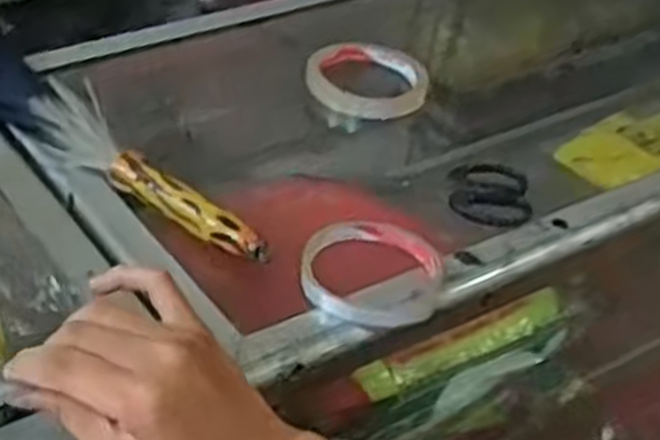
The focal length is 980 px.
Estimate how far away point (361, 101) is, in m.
0.764
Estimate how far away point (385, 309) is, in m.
0.579
